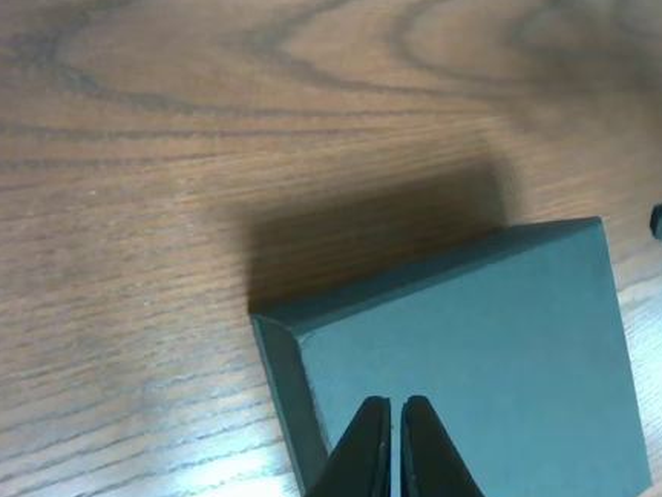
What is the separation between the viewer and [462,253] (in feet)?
0.975

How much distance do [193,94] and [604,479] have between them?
0.328 m

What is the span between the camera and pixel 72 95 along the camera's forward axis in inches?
10.33

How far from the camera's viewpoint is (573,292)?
0.275m

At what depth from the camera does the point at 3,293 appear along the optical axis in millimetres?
250

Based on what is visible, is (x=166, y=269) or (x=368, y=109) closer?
(x=166, y=269)

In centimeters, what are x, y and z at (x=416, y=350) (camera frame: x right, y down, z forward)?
(4.1, 4.9, 23.6)

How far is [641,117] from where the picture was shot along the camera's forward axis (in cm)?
42.9

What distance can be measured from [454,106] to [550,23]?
0.131 metres

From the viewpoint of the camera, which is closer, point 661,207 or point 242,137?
point 661,207

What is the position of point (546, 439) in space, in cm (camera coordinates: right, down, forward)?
(11.9, 10.6, 26.3)

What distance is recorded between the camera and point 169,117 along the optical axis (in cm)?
27.9

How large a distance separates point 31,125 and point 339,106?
163 mm

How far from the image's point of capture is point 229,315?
0.287 meters

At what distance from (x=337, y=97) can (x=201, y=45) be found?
3.28 inches

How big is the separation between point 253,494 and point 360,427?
0.242 metres

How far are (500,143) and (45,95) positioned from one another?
0.939ft

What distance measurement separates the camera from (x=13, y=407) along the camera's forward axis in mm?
250

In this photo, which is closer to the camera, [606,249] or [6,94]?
[6,94]

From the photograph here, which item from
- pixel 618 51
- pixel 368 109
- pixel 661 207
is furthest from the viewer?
pixel 618 51

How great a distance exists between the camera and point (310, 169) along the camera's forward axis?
30.7 centimetres

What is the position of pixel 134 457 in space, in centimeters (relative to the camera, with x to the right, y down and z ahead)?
(-9.9, 10.7, 26.7)

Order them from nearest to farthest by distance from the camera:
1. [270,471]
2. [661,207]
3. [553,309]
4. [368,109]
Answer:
1. [661,207]
2. [553,309]
3. [270,471]
4. [368,109]
